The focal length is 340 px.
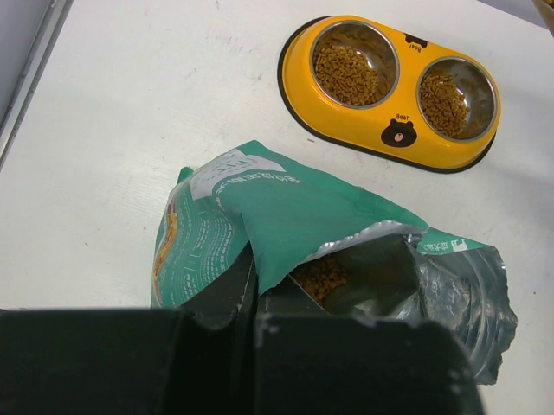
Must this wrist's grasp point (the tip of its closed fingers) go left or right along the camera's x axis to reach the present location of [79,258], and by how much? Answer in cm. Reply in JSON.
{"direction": "left", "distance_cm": 25.7}

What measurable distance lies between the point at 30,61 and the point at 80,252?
0.914 ft

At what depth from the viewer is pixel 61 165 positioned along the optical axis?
0.46 meters

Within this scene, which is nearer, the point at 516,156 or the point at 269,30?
the point at 269,30

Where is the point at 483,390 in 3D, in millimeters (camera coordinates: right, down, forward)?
(321, 276, 519)

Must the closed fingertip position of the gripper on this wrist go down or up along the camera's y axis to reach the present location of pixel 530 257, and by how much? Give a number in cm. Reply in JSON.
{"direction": "down", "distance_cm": 5.9}

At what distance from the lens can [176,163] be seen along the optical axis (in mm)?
486

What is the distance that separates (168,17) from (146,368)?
23.14 inches

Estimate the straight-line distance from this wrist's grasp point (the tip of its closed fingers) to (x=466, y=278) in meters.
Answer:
0.10

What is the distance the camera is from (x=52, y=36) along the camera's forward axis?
48.0cm

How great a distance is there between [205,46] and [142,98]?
0.13 meters

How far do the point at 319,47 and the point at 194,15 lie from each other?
198 mm

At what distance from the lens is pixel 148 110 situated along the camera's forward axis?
0.49m

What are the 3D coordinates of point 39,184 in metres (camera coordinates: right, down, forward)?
(-0.318, -0.036, 0.454)

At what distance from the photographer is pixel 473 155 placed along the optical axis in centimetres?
53.6

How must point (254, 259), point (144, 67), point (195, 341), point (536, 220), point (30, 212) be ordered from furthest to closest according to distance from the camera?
point (536, 220) > point (144, 67) > point (30, 212) > point (254, 259) > point (195, 341)

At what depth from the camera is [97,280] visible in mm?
451

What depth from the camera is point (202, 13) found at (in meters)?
0.52

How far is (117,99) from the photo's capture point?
48.3 centimetres

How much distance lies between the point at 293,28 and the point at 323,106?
0.15 metres

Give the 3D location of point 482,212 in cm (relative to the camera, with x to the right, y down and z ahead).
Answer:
(34.1, 0.1, 55.4)

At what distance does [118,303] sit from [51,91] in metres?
0.31

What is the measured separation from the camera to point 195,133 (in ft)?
1.63

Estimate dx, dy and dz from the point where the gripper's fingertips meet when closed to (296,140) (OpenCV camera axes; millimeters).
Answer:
(38, -125, 369)

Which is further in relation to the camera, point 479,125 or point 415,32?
point 415,32

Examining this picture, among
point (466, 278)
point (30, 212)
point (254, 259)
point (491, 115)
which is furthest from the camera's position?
point (491, 115)

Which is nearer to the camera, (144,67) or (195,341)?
(195,341)
